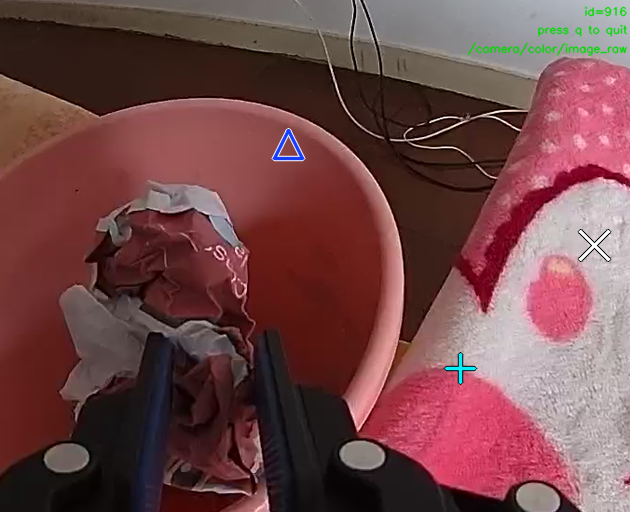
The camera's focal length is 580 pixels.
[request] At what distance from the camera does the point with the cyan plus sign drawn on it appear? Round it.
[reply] ~7 in.
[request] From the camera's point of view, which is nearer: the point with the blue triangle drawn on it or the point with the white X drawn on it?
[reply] The point with the white X drawn on it.
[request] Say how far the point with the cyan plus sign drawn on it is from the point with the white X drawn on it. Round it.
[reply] ~3 in.
